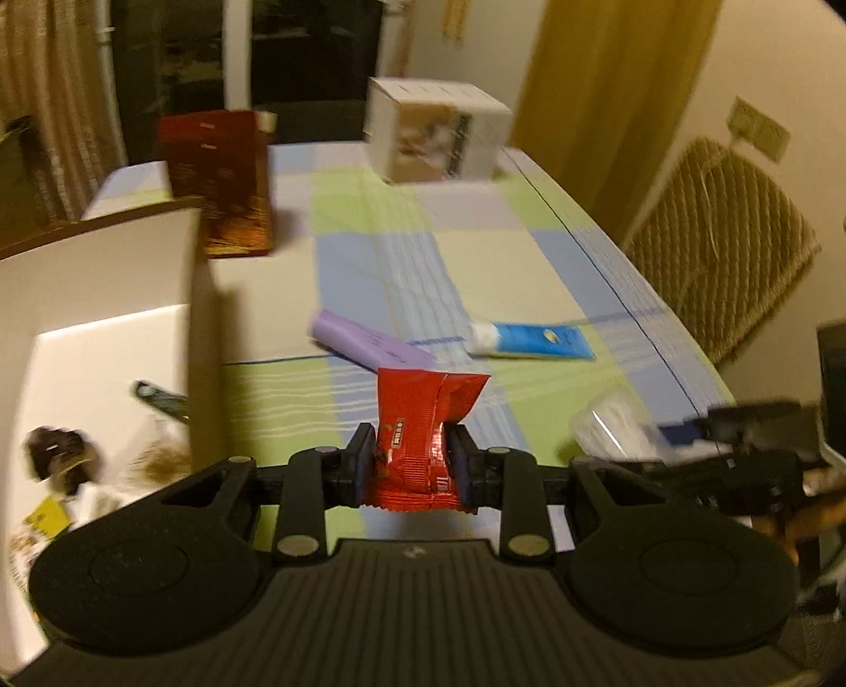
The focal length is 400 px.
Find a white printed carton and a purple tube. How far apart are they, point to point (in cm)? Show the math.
White printed carton: pixel (437, 138), depth ≈ 51.3 cm
Purple tube: pixel (370, 346), depth ≈ 32.9 cm
Gap in the image plane ≈ 30.0 cm
Depth gap = 51.3 - 32.9 = 18.4 cm
Distance = sqrt(gap in the image plane^2 + depth gap^2) = sqrt(30.0^2 + 18.4^2) = 35.2 cm
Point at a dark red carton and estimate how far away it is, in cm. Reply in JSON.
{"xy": [222, 180], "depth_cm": 32.5}
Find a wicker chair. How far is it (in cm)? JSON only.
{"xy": [725, 243], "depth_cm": 67.4}
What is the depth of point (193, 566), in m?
0.049
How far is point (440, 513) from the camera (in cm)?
26.2
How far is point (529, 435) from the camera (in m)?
0.316
